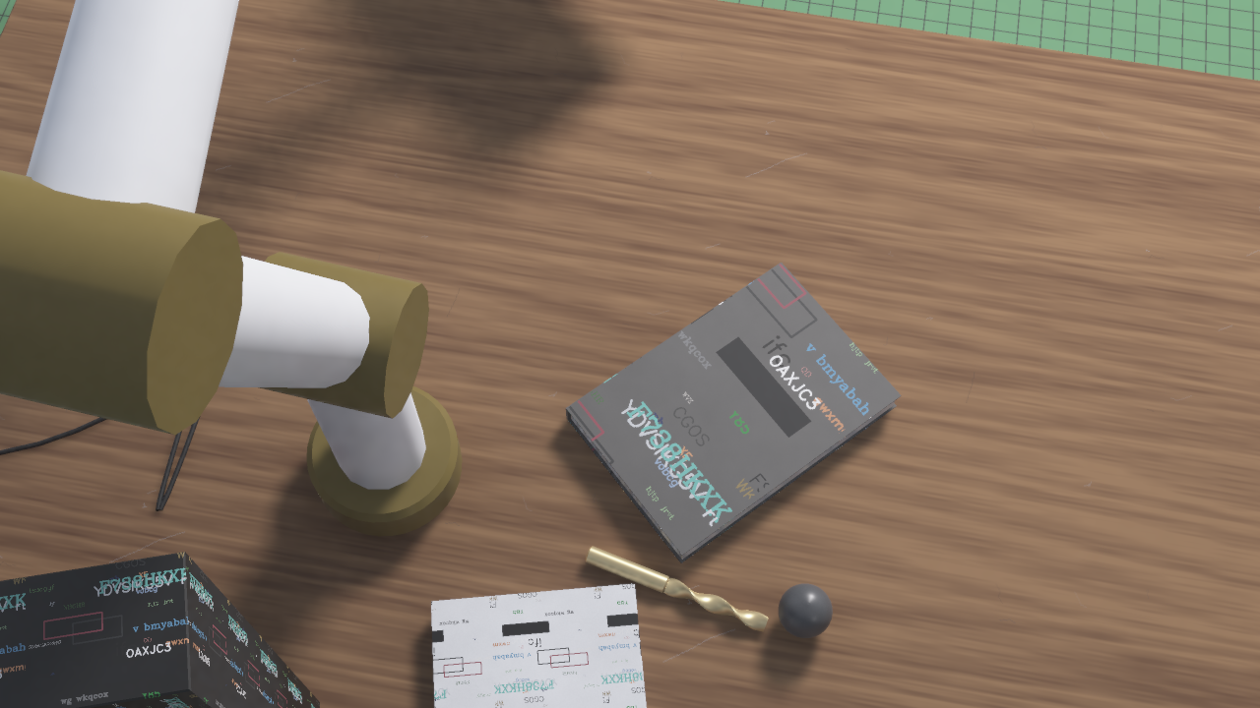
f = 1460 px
- Distance from camera to the book @ (x=731, y=410): does it exceed 200 centimeters? Reply YES or NO.
- NO
- Tell me the distance between the camera and the ball @ (x=805, y=611). Measure in cm.
- 86.2 centimeters
- So how far away from us is the point at (x=166, y=671) in this picture? Measure in cm.
- 57.6 centimeters
- What's the camera depth reading for the point at (x=434, y=314)? Measure in cm.
- 97.8 centimeters
- Compared with the point at (x=442, y=185), is the point at (x=130, y=605) closer to the camera? Reply YES or NO.
- YES
- Tell me the distance between the camera and the point at (x=546, y=134). Measure in cm.
- 104.0 centimeters
